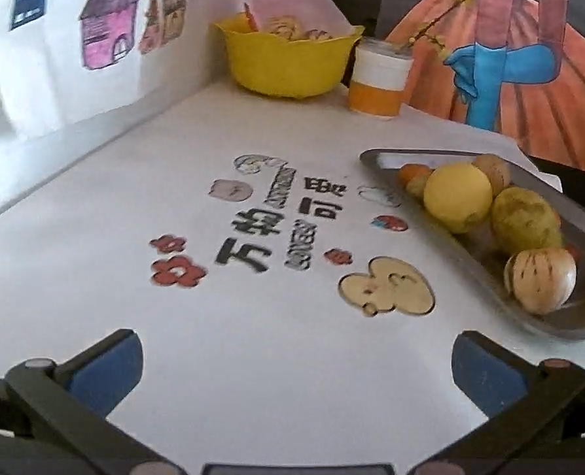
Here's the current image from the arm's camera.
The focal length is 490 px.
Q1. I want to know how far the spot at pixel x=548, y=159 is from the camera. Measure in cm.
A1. ~100.1cm.

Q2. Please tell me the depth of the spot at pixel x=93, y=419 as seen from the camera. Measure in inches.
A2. ~2.9in.

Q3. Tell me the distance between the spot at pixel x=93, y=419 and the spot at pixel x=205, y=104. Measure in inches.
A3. ~21.7in.

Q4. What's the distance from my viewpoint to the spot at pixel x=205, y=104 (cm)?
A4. ~58.3cm.

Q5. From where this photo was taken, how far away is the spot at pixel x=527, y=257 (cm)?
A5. ~27.7cm.

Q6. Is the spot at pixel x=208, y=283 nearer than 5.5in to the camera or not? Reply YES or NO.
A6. NO.

